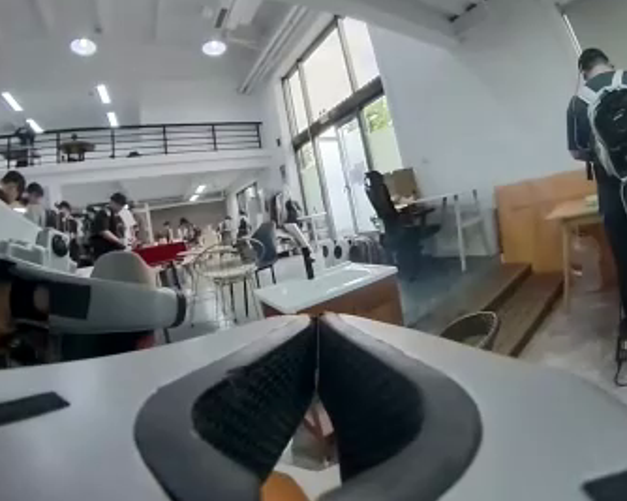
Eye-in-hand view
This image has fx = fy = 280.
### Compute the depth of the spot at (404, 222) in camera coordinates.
It's roughly 117.2 in from the lens.

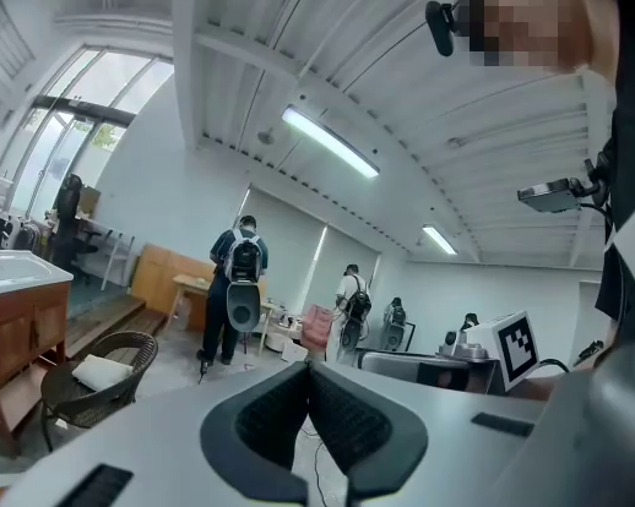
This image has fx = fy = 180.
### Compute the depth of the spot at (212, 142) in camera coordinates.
It's roughly 109.9 in from the lens.

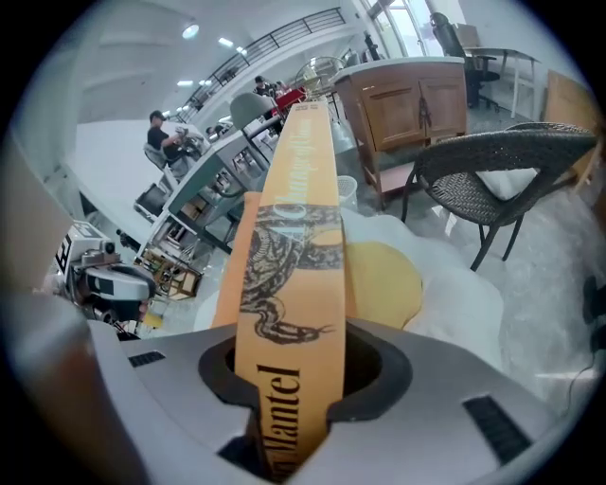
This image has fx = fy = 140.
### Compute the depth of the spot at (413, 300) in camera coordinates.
It's roughly 13.6 in from the lens.

